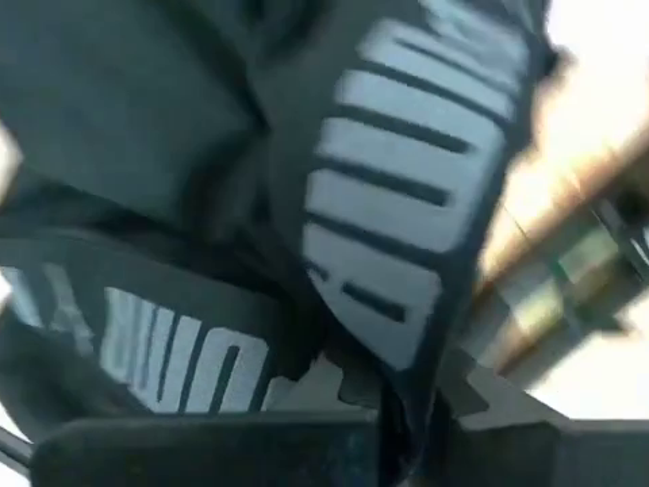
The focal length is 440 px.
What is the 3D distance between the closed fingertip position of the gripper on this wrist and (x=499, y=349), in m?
0.142

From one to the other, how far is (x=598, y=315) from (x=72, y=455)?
249mm

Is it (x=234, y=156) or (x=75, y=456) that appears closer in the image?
(x=75, y=456)

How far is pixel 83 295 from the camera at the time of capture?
0.548 ft

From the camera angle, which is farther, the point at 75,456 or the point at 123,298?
the point at 123,298

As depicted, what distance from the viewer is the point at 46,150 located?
186 mm

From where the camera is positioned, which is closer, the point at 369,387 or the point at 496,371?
the point at 369,387

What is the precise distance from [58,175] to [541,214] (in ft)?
0.716

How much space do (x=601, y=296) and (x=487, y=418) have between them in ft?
0.676

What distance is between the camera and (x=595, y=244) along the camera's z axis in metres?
0.213

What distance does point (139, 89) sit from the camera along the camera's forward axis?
17.4cm

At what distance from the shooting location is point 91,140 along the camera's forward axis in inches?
7.13

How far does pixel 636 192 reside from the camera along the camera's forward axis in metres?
0.208

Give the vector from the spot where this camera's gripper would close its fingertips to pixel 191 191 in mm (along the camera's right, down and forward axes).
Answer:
(-68, -40, 67)

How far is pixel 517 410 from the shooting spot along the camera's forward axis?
5.6 cm

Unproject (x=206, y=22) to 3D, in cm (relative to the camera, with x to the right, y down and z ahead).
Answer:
(-4.6, -8.5, 17.1)

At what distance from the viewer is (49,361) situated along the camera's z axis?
0.210 m

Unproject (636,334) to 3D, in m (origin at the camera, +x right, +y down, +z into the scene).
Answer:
(0.169, 0.049, 0.228)

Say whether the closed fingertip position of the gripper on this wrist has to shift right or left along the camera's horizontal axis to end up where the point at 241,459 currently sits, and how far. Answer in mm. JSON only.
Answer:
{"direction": "left", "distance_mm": 22}

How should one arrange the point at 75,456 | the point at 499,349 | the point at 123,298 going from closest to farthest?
the point at 75,456 → the point at 123,298 → the point at 499,349

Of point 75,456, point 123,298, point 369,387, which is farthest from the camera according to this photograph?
point 123,298

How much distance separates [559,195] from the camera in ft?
0.679

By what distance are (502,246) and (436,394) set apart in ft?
0.534

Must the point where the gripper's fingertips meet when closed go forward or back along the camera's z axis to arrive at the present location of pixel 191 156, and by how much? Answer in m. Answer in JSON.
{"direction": "forward", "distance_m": 0.067}

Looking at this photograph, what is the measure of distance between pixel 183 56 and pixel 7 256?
0.109 m

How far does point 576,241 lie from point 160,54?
20.6cm

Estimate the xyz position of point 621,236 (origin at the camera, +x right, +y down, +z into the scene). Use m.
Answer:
(0.149, -0.004, 0.212)
